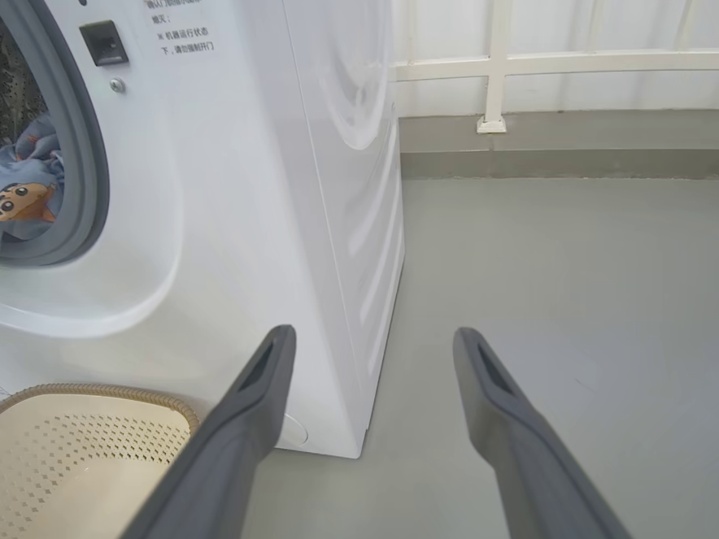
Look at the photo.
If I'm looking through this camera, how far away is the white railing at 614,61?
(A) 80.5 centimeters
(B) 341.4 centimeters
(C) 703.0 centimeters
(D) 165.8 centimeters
A
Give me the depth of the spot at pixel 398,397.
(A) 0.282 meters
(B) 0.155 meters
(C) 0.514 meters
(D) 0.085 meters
C
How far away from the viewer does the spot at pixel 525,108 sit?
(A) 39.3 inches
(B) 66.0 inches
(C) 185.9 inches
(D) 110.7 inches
A
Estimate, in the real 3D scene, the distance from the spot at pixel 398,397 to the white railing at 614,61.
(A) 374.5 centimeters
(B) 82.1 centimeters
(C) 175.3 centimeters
B
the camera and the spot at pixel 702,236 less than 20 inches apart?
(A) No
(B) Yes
A
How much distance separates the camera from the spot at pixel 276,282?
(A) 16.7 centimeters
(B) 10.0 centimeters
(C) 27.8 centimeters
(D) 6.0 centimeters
C
